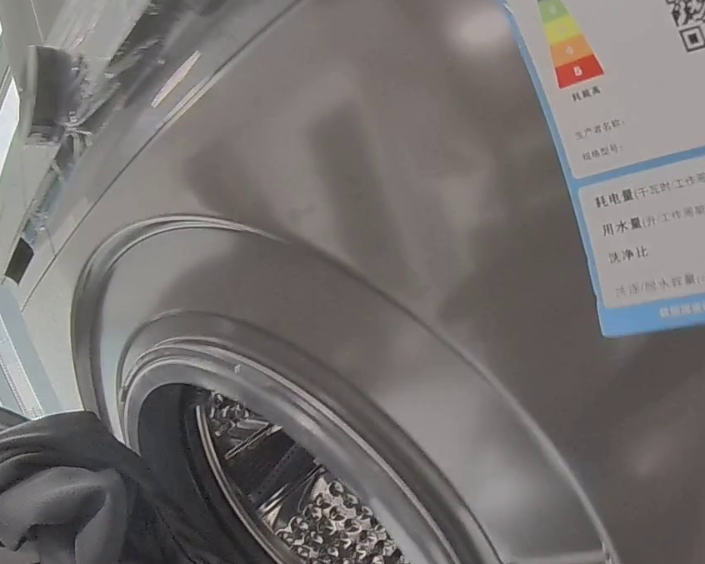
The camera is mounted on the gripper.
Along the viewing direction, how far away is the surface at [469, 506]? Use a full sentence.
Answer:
The surface at [469, 506] sits 5.7 inches from the camera.
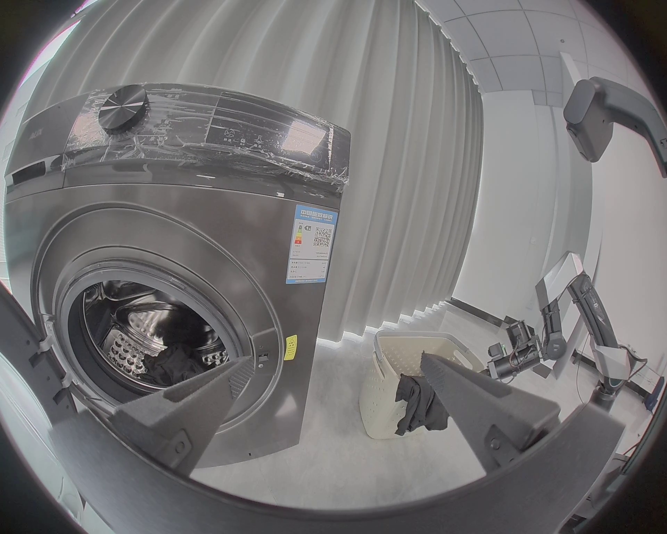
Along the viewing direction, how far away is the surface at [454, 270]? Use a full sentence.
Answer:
The surface at [454, 270] sits 73.3 inches from the camera.
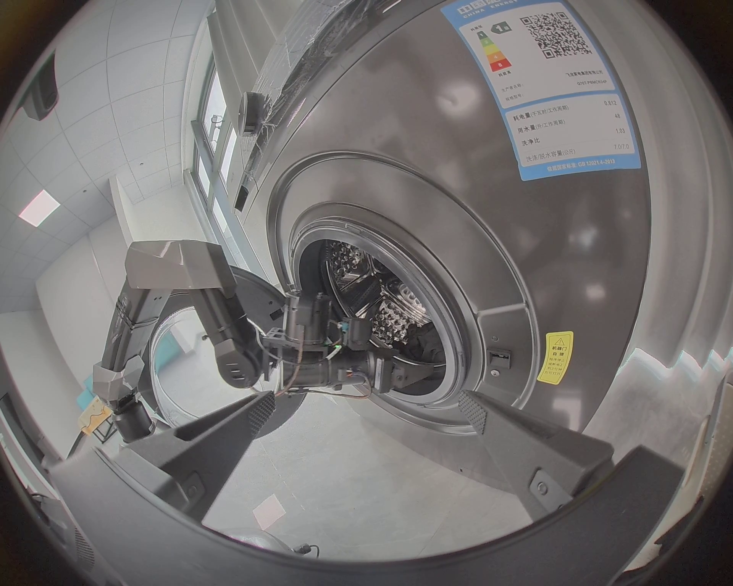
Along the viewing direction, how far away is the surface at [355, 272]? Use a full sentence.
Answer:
The surface at [355, 272] sits 24.0 inches from the camera.
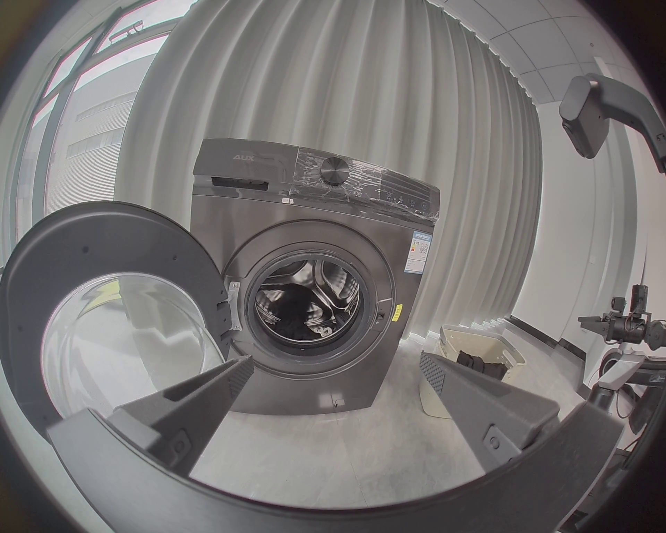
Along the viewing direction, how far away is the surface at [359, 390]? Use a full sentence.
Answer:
The surface at [359, 390] sits 21.9 inches from the camera.
